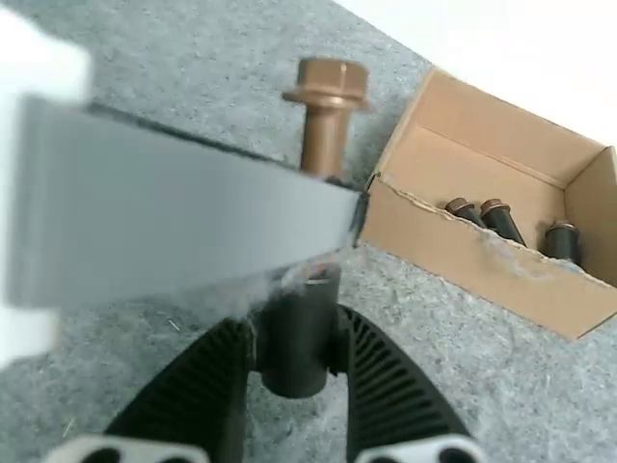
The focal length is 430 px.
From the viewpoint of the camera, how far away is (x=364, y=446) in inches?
3.09

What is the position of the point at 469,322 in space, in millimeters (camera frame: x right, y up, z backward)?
(85, -51, -246)

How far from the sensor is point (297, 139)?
1.039 ft

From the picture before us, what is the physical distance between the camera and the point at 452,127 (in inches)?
14.05

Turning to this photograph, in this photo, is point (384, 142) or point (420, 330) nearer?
point (420, 330)

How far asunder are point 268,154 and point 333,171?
20.4 cm

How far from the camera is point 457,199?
287mm

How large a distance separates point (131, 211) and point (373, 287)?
206 millimetres

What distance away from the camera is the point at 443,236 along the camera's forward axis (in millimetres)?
239

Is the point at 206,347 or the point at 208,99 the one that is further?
the point at 208,99

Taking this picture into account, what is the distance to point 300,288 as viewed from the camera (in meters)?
0.109

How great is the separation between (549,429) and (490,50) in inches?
13.65

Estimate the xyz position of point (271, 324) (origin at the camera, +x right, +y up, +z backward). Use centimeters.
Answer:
(-1.3, -2.4, -11.4)

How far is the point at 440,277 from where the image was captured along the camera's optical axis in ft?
0.859

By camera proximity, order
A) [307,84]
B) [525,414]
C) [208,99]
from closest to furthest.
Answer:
[307,84] → [525,414] → [208,99]

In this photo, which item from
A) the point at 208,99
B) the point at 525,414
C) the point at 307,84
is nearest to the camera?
the point at 307,84

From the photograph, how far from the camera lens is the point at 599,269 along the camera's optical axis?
0.262 metres

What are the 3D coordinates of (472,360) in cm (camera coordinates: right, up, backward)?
(8.0, -6.7, -23.0)

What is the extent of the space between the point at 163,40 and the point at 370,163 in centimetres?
19.9

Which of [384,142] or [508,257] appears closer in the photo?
[508,257]

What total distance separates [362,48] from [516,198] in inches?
8.58

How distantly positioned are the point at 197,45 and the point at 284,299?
0.321 metres

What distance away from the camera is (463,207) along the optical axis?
0.280 metres
